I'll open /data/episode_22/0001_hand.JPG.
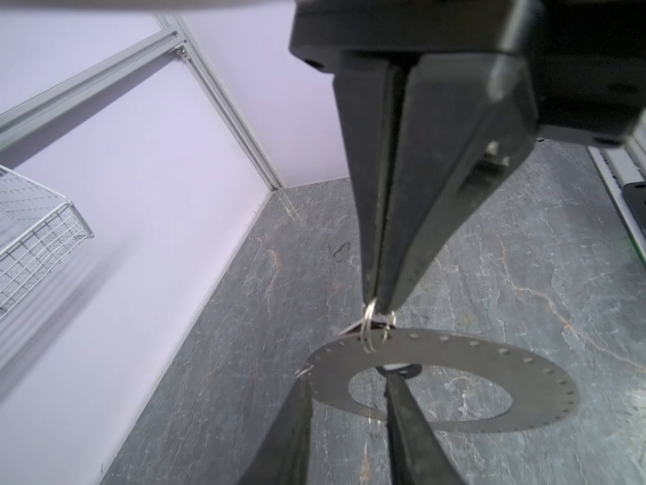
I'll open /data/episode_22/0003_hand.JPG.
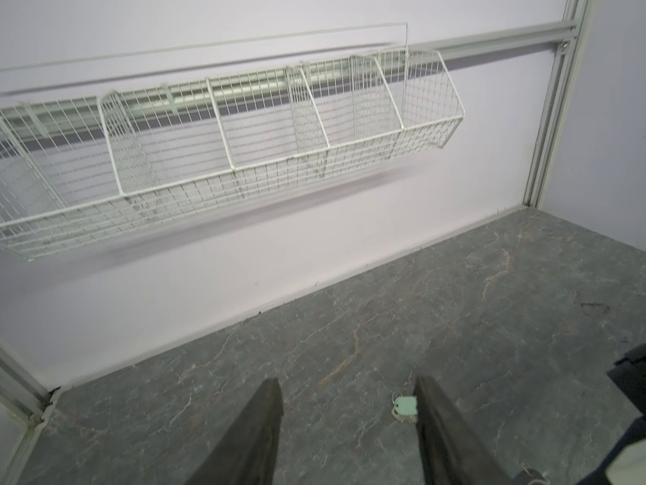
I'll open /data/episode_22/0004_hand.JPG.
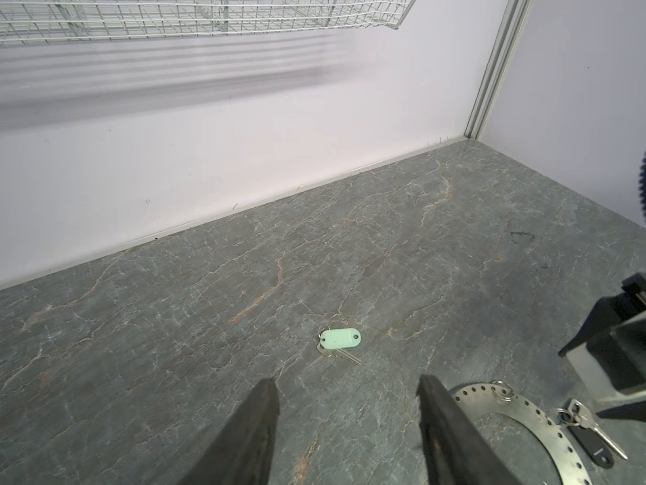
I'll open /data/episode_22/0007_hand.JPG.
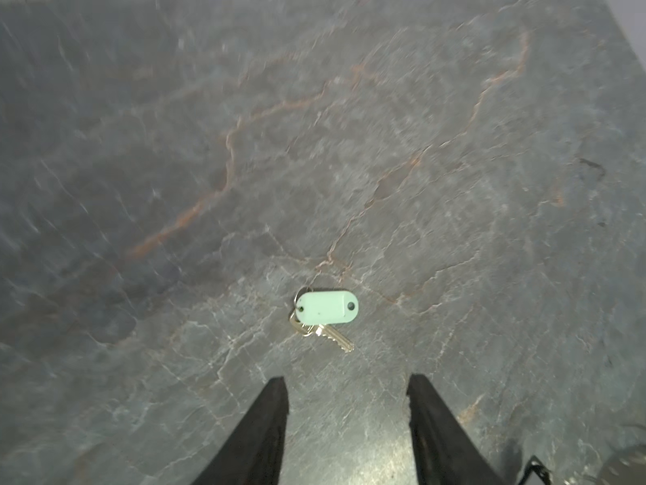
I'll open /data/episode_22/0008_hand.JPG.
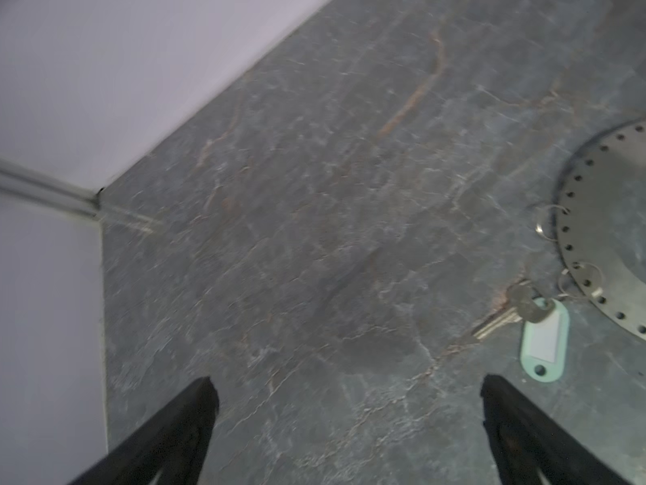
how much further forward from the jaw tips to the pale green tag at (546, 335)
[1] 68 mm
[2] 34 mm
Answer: 1
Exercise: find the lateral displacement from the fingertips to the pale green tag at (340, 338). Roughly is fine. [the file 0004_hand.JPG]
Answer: left by 1 mm
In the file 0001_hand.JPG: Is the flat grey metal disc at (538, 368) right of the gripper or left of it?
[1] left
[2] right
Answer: 2
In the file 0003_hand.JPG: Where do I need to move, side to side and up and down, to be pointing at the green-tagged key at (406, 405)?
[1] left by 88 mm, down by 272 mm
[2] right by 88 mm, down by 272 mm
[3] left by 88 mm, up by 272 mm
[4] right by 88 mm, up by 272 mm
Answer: 2
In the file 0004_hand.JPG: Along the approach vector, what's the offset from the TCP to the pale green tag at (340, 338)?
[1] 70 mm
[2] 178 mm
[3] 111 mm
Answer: 2
